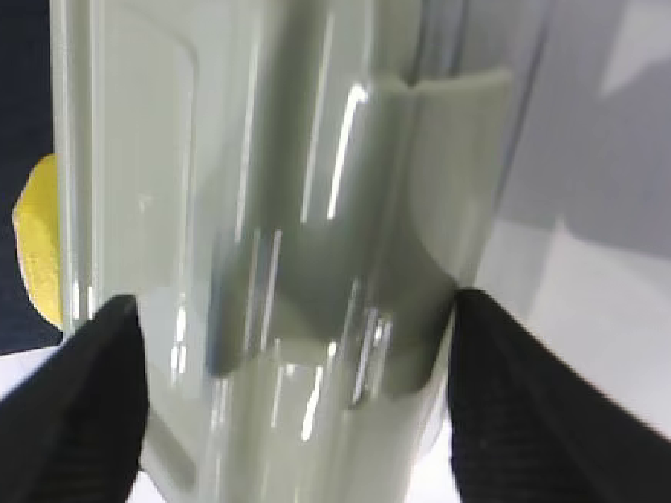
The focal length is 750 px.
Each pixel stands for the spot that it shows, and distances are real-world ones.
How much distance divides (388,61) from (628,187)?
0.060m

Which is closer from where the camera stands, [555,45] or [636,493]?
[636,493]

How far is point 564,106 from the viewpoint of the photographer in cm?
13.6

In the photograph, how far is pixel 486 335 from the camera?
0.103 m

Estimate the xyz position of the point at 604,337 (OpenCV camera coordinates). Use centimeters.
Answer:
(4.9, 1.5, 14.4)

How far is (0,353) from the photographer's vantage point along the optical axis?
373mm

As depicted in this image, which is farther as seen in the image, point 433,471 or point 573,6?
point 433,471

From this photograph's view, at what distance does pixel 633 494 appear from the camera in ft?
0.234

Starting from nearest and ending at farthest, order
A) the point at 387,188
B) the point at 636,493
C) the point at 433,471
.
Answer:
the point at 636,493 → the point at 387,188 → the point at 433,471

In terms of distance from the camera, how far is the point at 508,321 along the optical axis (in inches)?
4.21

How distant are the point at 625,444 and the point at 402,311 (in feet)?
0.121

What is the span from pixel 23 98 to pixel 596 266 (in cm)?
26.4

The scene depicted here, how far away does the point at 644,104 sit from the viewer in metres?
0.124

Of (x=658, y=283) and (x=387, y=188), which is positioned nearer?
(x=387, y=188)

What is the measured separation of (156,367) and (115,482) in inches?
1.74

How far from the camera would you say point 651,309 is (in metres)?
0.135

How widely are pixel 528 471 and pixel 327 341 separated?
0.110 ft

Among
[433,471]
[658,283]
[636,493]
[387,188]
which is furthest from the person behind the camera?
[433,471]

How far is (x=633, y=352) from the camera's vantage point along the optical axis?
14.0 centimetres

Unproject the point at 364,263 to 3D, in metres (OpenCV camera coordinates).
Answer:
(0.004, 0.002, 0.103)

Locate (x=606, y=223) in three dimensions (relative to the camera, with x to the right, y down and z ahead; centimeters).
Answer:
(4.8, -0.5, 13.6)

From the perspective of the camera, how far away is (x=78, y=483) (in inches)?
3.45
